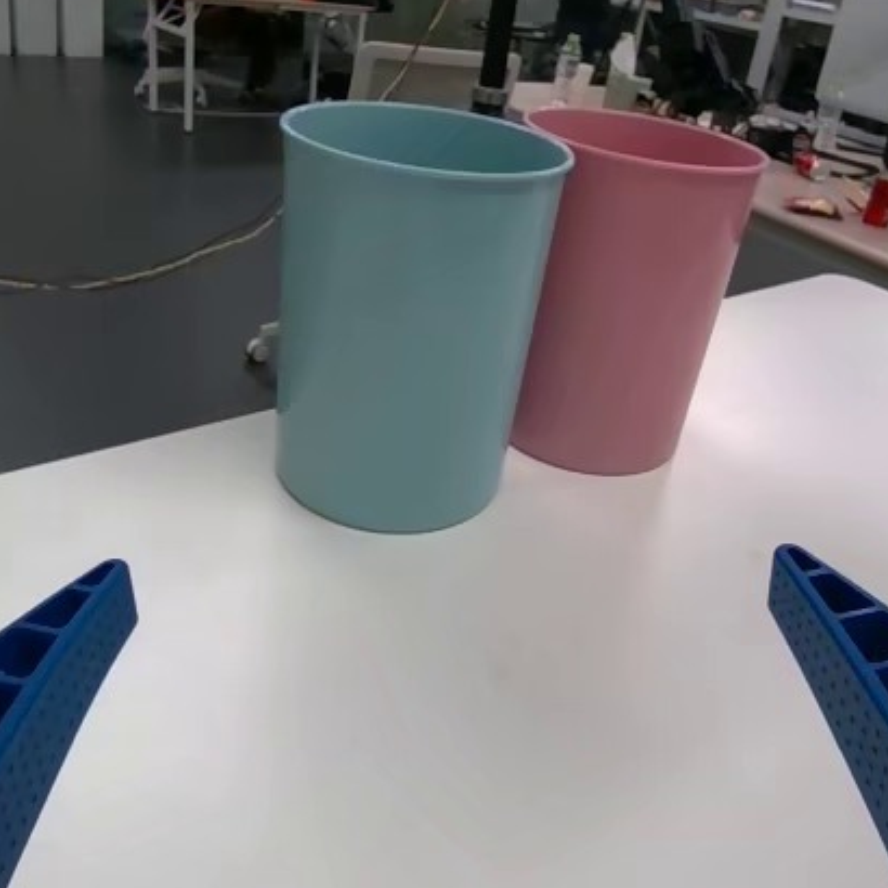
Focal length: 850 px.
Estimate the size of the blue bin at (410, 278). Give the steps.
True size ~ 26.6 cm
Opposite edges: (420, 530), (427, 107)
Size in pixels = sqrt((427 - 420)**2 + (530 - 107)**2) = 423 px
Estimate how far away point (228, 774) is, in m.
0.349
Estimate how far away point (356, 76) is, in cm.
196.9
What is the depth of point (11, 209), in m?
3.565
